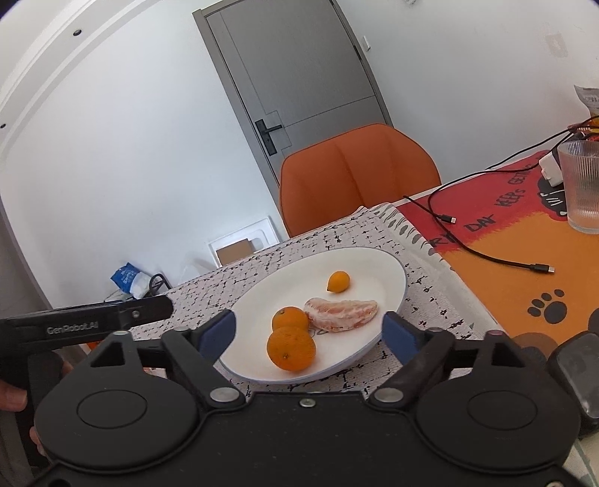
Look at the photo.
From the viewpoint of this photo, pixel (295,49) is 1.412 meters away.
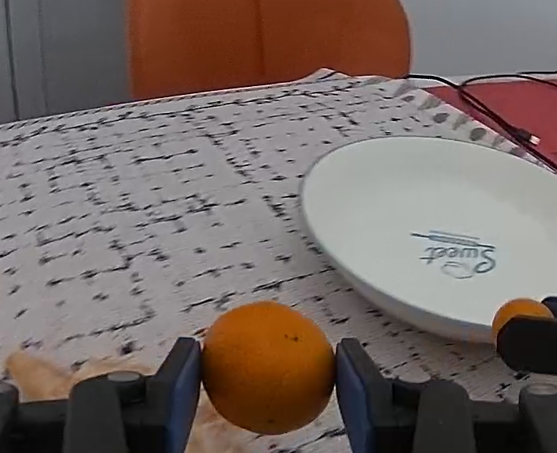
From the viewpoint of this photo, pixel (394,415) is 0.102 meters away.
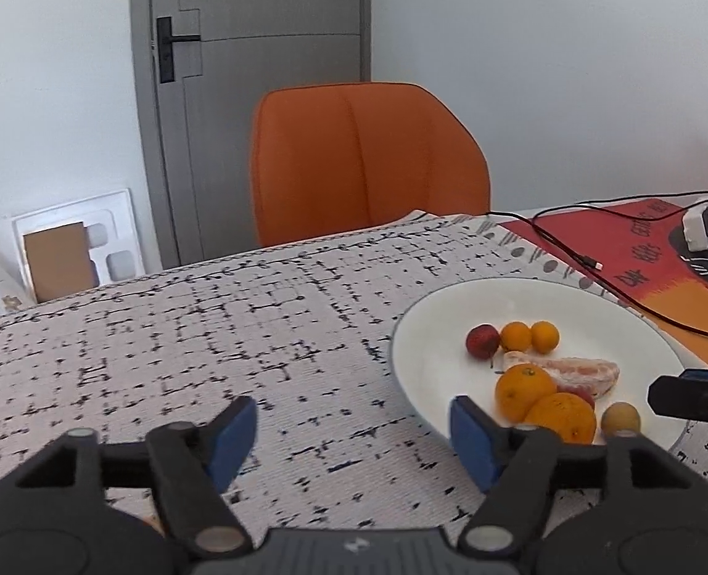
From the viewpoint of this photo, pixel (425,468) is 0.243 meters away.
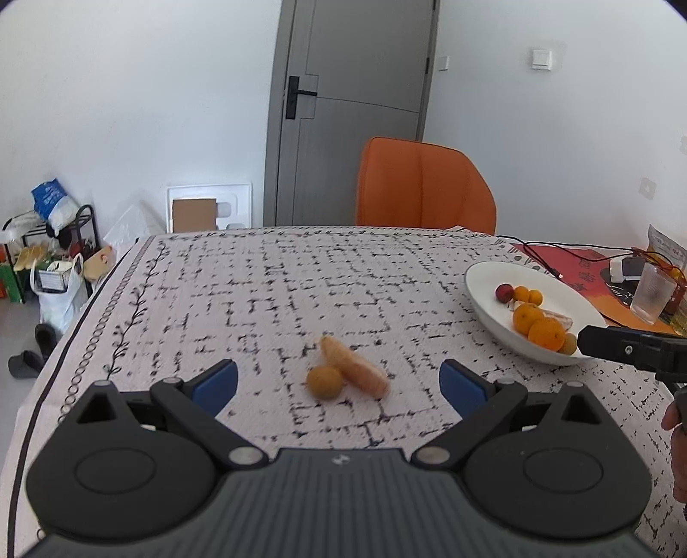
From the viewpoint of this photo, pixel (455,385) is 0.119 meters away.
